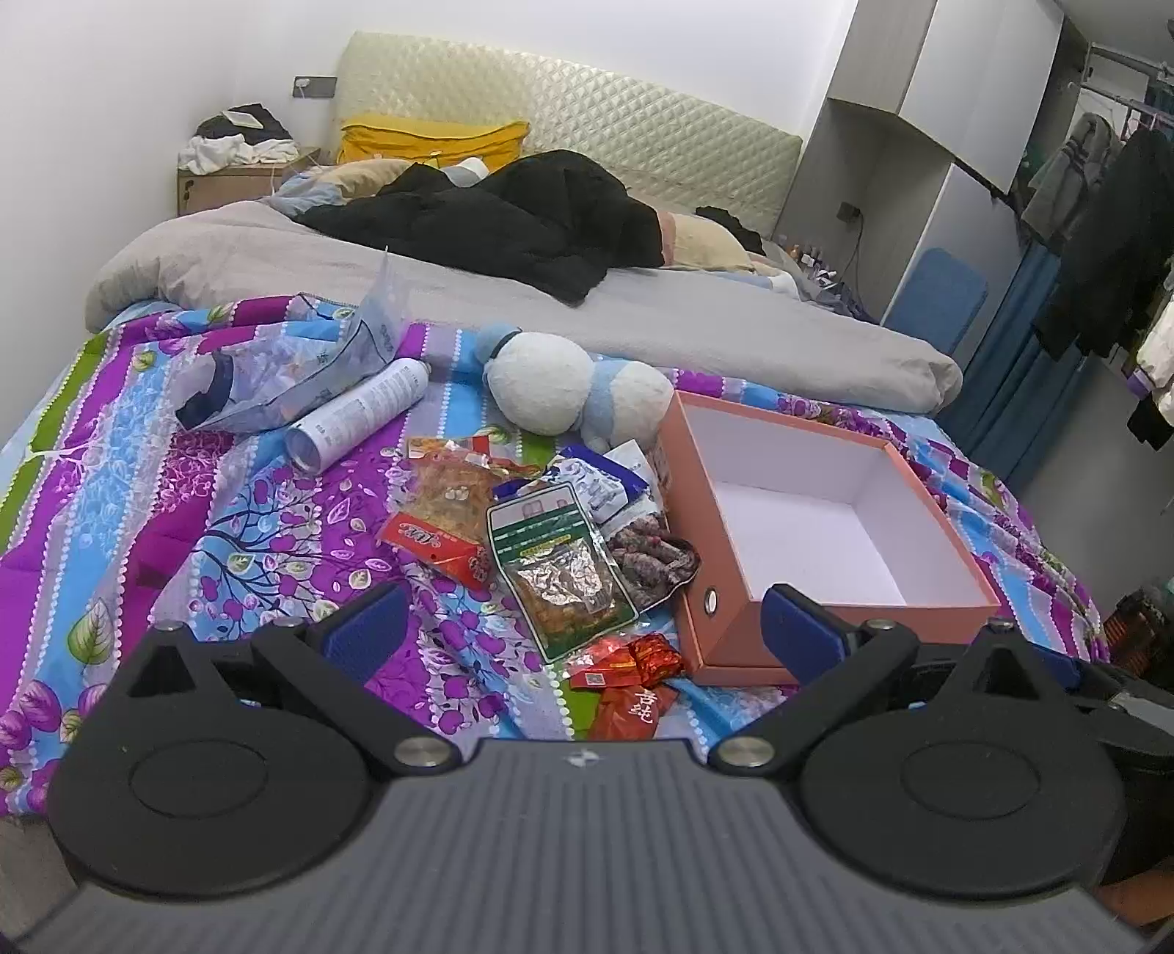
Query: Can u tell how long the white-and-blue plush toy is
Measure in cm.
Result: around 23.8 cm
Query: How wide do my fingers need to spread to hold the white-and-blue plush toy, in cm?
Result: around 11.5 cm
